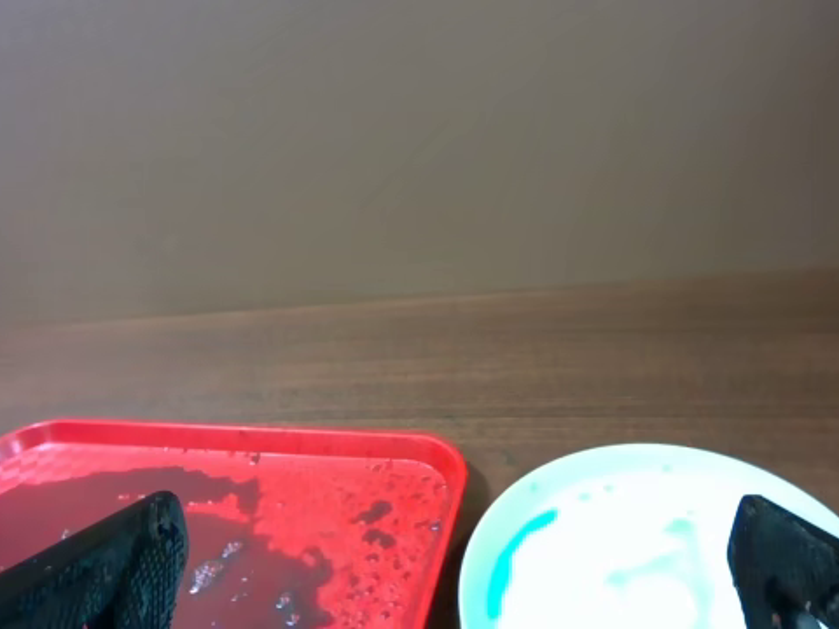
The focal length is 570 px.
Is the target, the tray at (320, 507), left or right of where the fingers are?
left
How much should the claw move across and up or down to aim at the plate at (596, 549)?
7.3 cm right / 16.8 cm down
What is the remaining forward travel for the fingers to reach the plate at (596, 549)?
about 14.9 cm
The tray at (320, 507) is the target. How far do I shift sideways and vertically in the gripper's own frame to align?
8.8 cm left / 19.0 cm down
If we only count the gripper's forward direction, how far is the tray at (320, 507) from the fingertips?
about 20.2 cm
